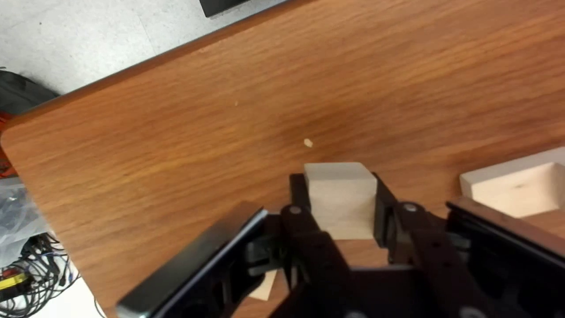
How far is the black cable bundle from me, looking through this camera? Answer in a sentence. Seen from the camera, the black cable bundle lies at a depth of 44.6 inches.
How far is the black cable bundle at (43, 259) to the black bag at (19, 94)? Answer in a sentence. The distance of the black cable bundle at (43, 259) from the black bag at (19, 94) is about 23.4 inches.
